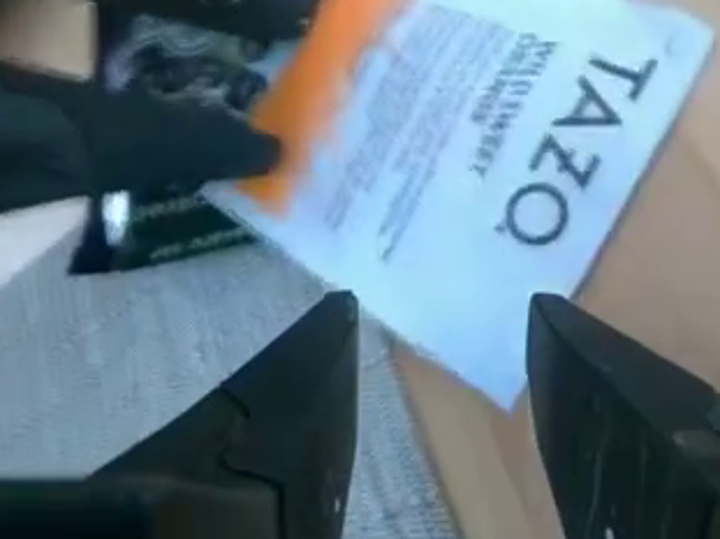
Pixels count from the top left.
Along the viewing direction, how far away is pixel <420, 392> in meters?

Approximately 0.134 m.

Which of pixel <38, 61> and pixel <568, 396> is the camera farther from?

Pixel <38, 61>.

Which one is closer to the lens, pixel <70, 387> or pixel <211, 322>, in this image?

Pixel <211, 322>.

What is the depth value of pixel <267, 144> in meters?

Approximately 0.166 m.

